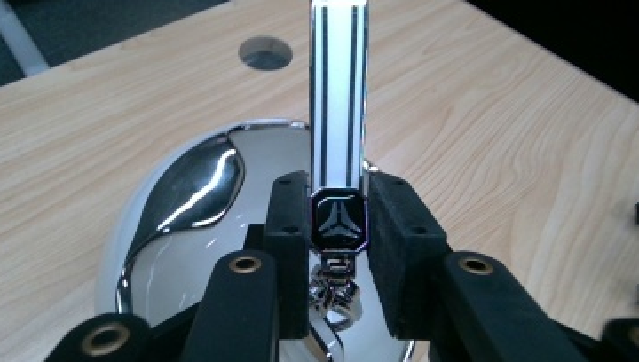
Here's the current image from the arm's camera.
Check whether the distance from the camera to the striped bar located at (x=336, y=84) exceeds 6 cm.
yes
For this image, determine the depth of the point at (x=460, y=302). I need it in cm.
6.4
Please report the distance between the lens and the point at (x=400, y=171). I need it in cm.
30.0
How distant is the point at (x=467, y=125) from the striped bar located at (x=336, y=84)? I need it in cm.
27.7
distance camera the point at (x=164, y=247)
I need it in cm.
12.0
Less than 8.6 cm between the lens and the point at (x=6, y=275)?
no
